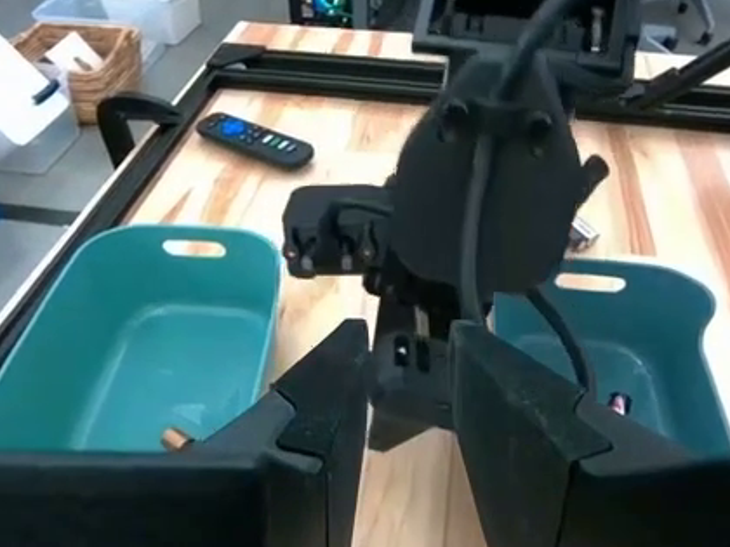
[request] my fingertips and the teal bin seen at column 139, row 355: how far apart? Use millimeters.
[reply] The teal bin seen at column 139, row 355 lies roughly 368 mm from the fingertips.
